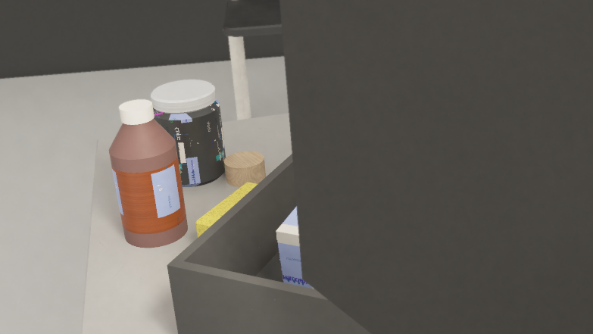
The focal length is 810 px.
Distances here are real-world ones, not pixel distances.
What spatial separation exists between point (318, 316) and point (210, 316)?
0.300ft

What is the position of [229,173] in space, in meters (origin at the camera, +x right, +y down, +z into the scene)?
(-0.072, 0.006, 0.872)

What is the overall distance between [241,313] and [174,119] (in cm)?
31.7

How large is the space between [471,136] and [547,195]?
40 mm

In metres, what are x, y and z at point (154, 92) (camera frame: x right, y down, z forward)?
(-0.152, -0.080, 0.868)

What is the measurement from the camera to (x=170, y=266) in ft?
1.950

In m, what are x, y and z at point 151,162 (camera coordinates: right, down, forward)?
(-0.131, -0.004, 0.735)

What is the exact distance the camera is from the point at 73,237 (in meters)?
2.360

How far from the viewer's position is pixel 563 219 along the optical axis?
11.08 inches

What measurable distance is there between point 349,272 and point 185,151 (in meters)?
0.464

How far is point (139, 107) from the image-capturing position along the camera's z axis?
2.411 ft

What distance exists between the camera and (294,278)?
25.84 inches

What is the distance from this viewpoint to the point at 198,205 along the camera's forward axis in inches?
33.14

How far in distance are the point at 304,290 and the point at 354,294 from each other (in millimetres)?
131

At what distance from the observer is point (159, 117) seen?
0.852 meters

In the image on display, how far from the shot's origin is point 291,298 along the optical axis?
0.555 m

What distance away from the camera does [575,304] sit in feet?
0.946
